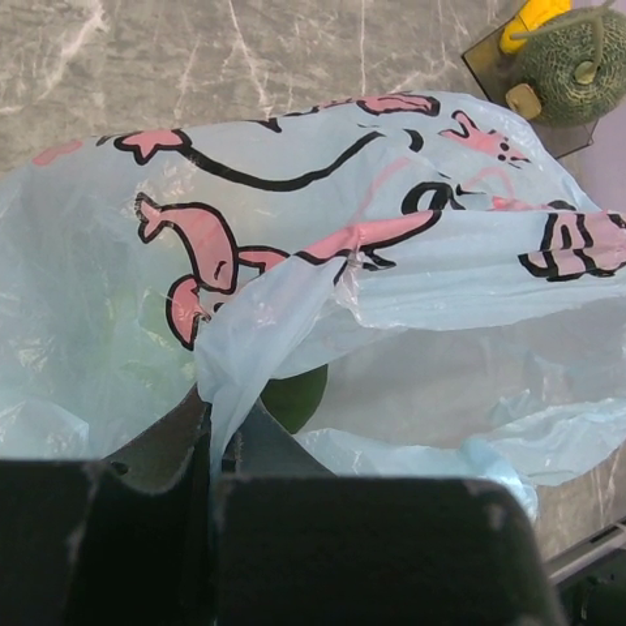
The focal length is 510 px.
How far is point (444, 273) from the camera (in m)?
0.133
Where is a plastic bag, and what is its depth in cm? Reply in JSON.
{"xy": [398, 240], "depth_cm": 12.4}
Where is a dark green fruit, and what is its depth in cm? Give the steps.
Location: (548, 61)
Edges: (567, 26), (599, 117)
Apparent span = √((599 − 567)² + (117 − 26)²) = 96 px
Actual span ≈ 10.0 cm
Distance = focal length × actual span / apparent span = 510 × 10.0 / 96 = 53.1 cm
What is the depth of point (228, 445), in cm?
8.8
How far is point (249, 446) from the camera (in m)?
0.087
